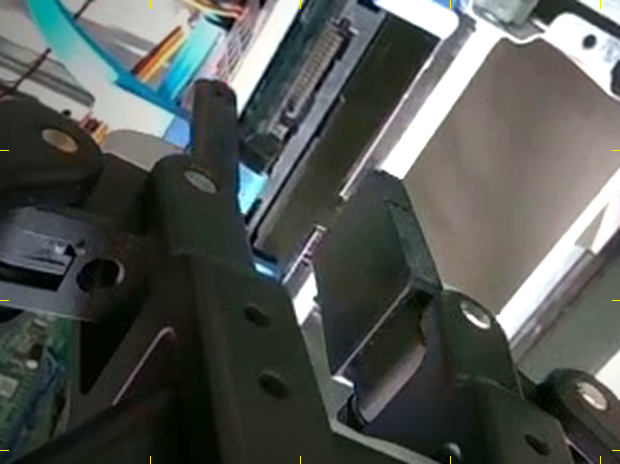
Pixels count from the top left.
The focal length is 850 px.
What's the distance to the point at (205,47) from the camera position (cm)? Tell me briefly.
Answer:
Roughly 24.9 centimeters.
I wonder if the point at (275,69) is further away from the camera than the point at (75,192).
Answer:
Yep
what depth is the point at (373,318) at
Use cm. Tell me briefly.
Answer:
13.0 centimeters, roughly.
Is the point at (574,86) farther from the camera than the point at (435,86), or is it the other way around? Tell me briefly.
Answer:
The point at (574,86) is further away.
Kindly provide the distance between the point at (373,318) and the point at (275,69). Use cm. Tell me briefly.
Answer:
They're about 8.0 centimeters apart.
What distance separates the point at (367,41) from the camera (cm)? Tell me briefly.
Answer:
I'd estimate 17.9 centimeters.
